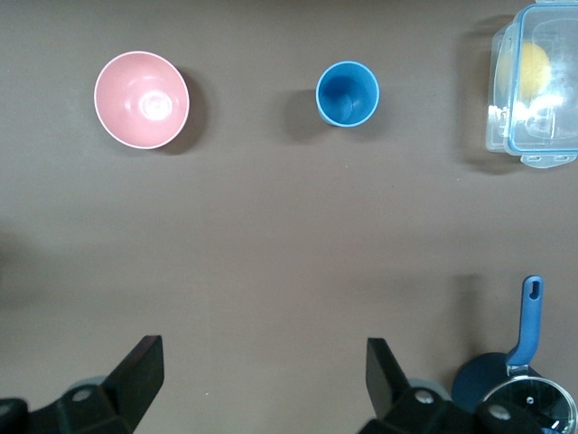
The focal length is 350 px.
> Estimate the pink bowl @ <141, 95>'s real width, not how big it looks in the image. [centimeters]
13.5
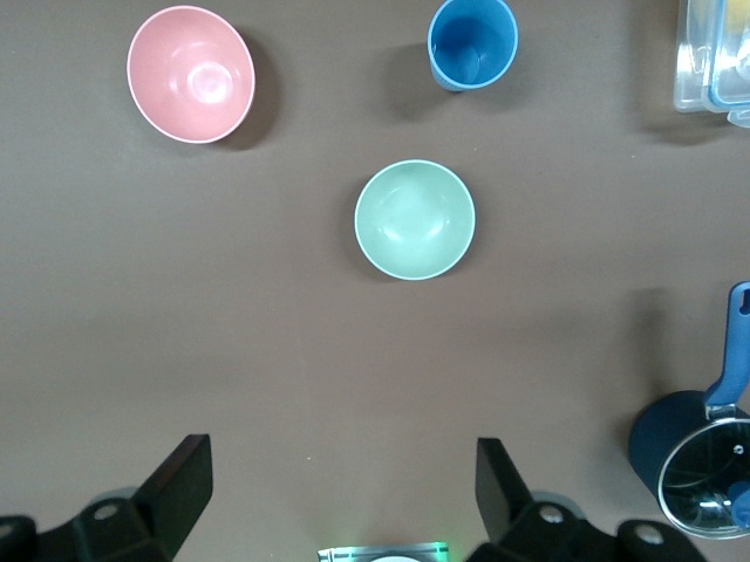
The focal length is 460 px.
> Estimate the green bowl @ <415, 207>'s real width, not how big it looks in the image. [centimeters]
13.9
